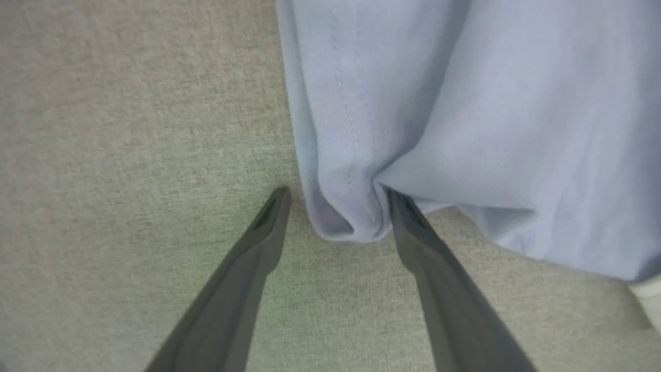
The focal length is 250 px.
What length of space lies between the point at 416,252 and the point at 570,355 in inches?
4.62

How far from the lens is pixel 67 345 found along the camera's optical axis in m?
0.12

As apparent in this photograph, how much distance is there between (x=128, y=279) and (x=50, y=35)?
9.5cm

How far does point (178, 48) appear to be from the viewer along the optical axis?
8.0cm

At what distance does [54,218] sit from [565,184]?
198 mm

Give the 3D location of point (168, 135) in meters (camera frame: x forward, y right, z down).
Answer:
(0.089, -0.056, -0.015)

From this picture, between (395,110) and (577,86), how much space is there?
0.06 meters

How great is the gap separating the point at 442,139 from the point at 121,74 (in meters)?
0.11

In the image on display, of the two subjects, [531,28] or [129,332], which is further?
[129,332]

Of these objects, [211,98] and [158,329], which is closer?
[211,98]

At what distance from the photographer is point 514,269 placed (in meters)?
0.10

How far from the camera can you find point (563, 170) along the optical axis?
85 mm

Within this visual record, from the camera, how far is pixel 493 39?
0.07 metres

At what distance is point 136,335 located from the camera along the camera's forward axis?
0.376 ft

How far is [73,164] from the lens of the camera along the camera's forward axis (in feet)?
0.30

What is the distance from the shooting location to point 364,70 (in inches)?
3.32

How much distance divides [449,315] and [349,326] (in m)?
0.06

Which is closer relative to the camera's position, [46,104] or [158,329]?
[46,104]

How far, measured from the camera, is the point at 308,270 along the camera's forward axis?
10.3 cm

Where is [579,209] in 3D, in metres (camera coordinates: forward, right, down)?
(0.092, 0.095, 0.012)

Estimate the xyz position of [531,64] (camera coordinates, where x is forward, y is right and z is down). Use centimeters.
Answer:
(7.9, 6.5, -3.6)
